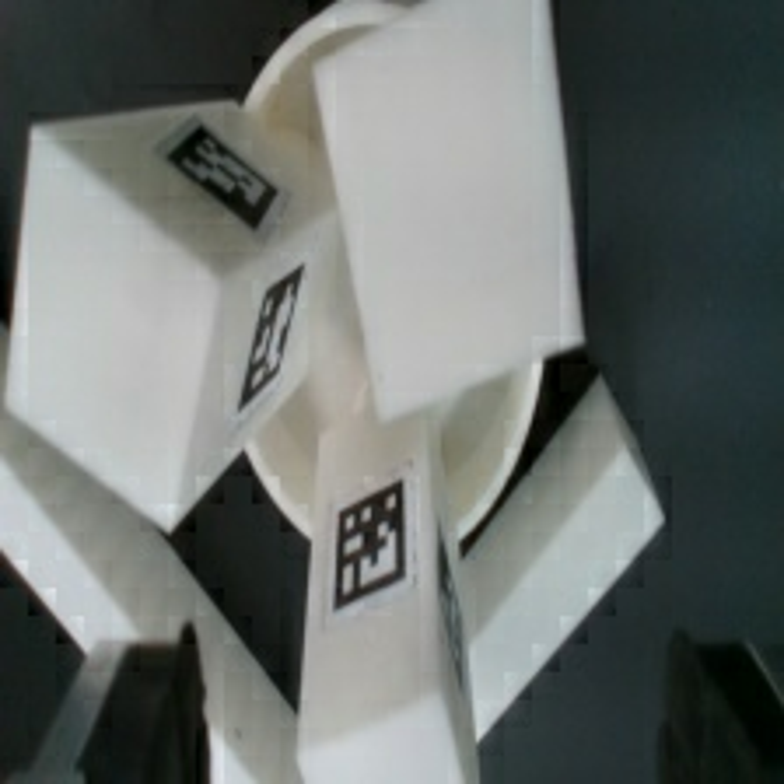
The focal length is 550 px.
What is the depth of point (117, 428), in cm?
10.9
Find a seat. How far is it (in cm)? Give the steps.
Location: (351, 71)
Edges: (343, 222), (563, 183)
Size in the image = sqrt((563 - 343)**2 + (222 - 183)**2) = 223 px
Actual size ~ 3.4 cm
Depth = focal length * actual size / size in the image = 550 * 3.4 / 223 = 8.4 cm
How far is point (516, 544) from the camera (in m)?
0.195
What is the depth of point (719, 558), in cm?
21.2
